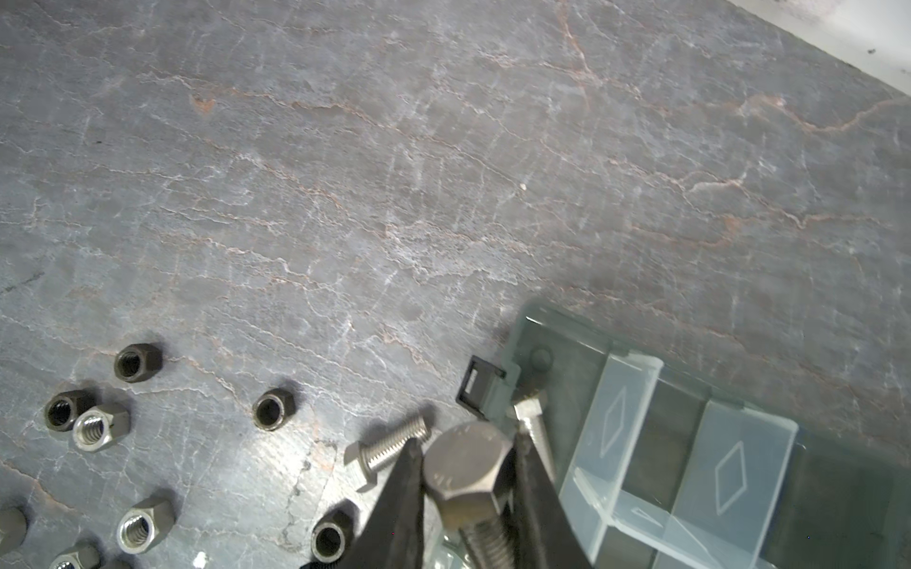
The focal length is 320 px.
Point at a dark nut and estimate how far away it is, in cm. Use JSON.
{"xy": [137, 362], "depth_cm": 21.6}
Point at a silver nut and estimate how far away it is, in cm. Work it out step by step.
Position in the image: (144, 526)
Edges: (133, 506), (156, 544)
Span in the image = sqrt((156 - 133)^2 + (544 - 506)^2) = 44 px
Real span: about 2.5 cm
Distance from the camera = focal length * real span / span in the image = 320 * 2.5 / 44 = 18.2 cm
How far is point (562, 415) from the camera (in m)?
0.198
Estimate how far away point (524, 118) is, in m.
0.230
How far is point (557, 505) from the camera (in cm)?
7.1
